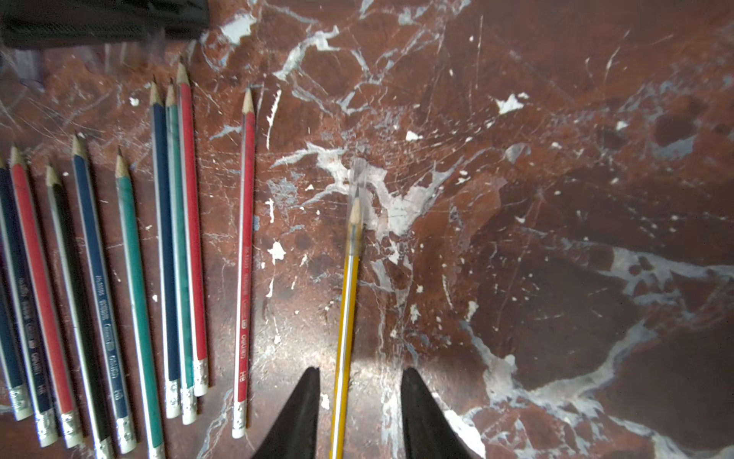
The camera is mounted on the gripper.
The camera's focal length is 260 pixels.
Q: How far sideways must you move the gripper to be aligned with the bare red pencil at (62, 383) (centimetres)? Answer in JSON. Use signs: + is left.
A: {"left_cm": 18.4}
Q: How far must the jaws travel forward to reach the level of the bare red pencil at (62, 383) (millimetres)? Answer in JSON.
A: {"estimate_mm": 39}
